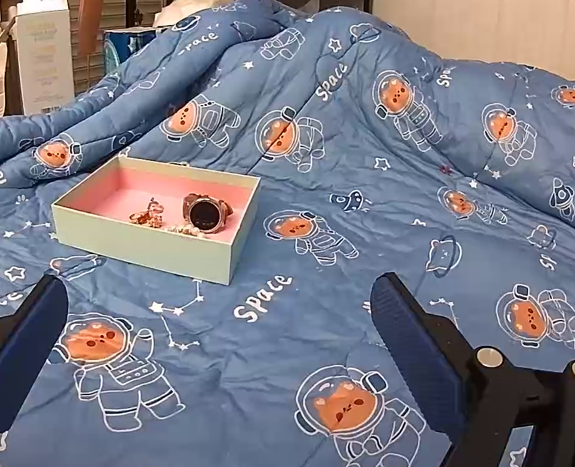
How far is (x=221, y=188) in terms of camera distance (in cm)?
47.2

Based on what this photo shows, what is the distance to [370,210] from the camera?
51.7 centimetres

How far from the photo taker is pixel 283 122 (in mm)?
540

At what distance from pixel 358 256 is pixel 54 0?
0.713 meters

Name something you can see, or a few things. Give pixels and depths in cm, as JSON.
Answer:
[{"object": "shallow rectangular box", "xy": [150, 248], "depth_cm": 35.1}, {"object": "watch", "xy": [204, 215], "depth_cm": 42.2}, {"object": "blue quilt", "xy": [344, 201], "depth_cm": 52.7}]

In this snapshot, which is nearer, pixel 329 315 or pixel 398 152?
pixel 329 315

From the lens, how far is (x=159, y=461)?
7.75 inches

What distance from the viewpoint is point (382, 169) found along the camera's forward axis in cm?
56.4

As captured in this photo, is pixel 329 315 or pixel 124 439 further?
pixel 329 315

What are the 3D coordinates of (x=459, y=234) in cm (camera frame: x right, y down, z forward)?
(21.0, 0.8, 43.8)

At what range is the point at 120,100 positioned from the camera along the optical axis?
498mm

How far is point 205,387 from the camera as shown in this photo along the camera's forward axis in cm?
25.9

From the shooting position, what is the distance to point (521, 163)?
0.511 m

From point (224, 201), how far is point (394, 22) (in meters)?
1.215

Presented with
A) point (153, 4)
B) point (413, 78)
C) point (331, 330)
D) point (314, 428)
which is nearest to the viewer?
point (314, 428)

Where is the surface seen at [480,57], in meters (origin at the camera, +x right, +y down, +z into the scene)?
(0.721, -0.578, 1.154)

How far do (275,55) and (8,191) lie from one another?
1.386ft

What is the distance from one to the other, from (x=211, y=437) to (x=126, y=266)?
8.08 inches
